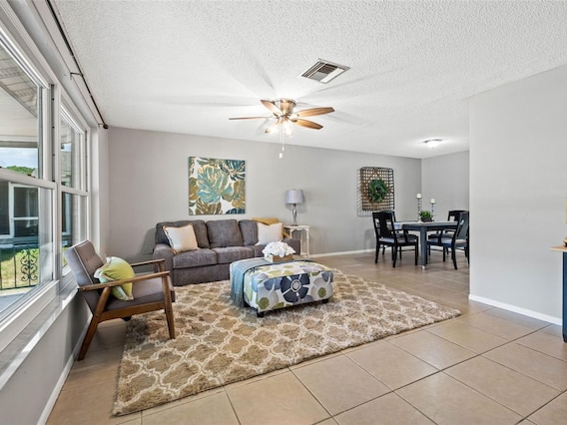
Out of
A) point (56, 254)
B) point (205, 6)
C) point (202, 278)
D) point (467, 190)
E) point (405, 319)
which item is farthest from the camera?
point (467, 190)

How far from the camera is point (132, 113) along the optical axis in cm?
369

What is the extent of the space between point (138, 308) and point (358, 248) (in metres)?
5.25

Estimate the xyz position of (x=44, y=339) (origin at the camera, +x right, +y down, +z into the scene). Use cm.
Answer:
(-129, 69, 150)

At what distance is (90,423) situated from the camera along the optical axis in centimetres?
145

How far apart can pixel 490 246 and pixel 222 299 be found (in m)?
3.09

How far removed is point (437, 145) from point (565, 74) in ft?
10.7

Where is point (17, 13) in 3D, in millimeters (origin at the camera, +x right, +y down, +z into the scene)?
(-1445, -1081, 1507)

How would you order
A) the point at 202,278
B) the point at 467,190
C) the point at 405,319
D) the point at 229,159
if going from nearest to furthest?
the point at 405,319 → the point at 202,278 → the point at 229,159 → the point at 467,190

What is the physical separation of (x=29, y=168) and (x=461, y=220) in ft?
18.2

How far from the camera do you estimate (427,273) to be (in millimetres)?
4484

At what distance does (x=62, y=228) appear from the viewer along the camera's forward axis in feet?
7.79

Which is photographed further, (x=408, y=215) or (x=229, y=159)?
(x=408, y=215)

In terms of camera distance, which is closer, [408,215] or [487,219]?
[487,219]

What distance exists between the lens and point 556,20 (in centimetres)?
189

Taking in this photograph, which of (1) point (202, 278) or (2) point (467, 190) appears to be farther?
(2) point (467, 190)

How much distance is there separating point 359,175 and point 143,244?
476 centimetres

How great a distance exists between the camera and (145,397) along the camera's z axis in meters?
1.61

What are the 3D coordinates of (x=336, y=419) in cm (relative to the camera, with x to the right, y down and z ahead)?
(28, 109, 146)

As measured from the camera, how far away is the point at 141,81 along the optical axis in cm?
277

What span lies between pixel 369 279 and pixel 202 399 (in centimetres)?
304

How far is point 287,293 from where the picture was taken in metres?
2.82

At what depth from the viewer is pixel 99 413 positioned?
1.52 m
